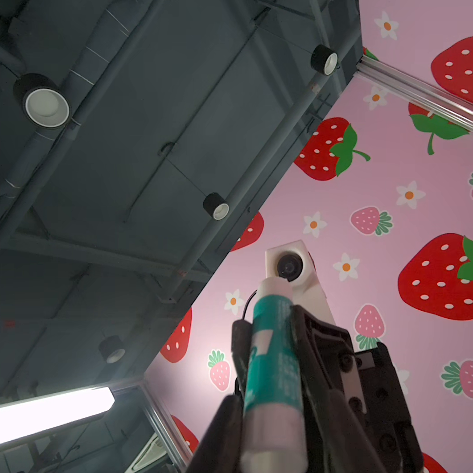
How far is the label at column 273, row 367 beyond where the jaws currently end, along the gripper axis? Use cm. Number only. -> 0.7
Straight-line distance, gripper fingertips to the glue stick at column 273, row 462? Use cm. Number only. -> 1.7
